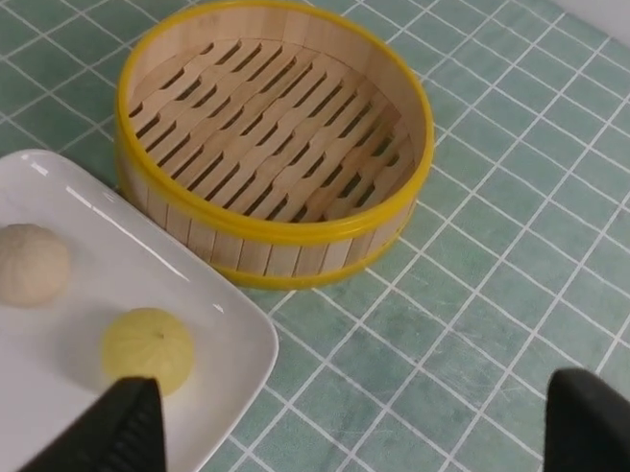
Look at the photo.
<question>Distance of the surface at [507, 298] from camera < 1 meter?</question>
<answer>Yes</answer>
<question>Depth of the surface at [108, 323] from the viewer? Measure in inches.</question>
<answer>21.4 inches or so.</answer>
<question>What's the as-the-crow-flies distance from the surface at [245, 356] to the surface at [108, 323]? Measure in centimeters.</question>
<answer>About 8.8 centimeters.</answer>
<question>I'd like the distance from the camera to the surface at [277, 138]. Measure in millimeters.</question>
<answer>640 millimeters or so.</answer>
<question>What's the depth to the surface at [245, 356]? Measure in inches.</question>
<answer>Close to 21.2 inches.</answer>
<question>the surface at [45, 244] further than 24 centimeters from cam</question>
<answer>Yes</answer>
